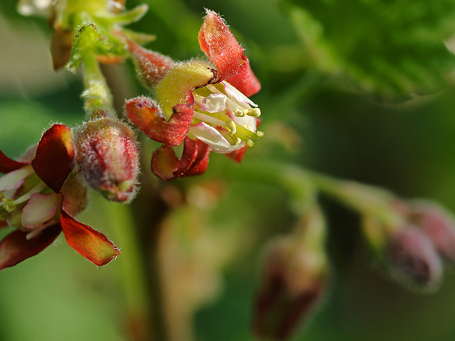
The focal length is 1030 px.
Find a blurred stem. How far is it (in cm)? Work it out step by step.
Position in the image: (320, 183)
Edges: (225, 169), (397, 213)
Apparent size = sqrt((397 - 225)^2 + (213 - 169)^2) = 178 px
Physical size: about 1.6 cm
Distance from the camera = focal length * physical size / apparent size = 1030 * 1.6 / 178 = 9.3 cm
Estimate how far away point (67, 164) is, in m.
0.060
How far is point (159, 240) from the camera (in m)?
0.091
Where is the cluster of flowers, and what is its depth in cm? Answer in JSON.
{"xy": [114, 150], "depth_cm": 5.9}
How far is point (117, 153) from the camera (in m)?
0.059
